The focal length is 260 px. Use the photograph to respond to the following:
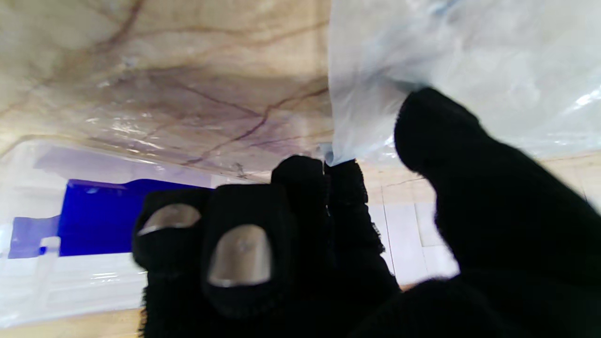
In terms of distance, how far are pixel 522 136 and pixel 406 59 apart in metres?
0.118

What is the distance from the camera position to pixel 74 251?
9.2 centimetres

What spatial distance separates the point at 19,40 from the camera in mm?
59

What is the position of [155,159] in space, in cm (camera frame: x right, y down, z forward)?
(-8.0, -0.5, 14.2)

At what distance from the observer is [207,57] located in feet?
0.226

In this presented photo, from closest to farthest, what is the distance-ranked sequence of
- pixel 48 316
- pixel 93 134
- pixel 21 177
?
pixel 93 134 → pixel 21 177 → pixel 48 316

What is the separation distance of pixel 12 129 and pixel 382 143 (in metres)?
0.159

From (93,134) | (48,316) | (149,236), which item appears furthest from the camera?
(48,316)

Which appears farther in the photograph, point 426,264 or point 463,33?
point 426,264

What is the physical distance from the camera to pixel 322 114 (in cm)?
10.3

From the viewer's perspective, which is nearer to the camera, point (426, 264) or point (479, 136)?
point (479, 136)

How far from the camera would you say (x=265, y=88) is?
0.278ft

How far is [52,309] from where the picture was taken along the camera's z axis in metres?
0.351

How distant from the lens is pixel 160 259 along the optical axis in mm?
63

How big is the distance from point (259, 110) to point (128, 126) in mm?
54

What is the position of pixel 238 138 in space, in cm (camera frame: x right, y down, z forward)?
(-2.9, -1.4, 12.1)

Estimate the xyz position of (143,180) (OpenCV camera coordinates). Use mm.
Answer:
(-71, 6, 116)

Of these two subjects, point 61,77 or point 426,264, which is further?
point 426,264

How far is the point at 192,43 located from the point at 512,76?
0.331 feet

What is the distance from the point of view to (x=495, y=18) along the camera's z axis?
0.200 ft

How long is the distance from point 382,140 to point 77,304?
0.469 metres

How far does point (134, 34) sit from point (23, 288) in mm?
499

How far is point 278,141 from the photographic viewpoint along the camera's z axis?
0.128 metres
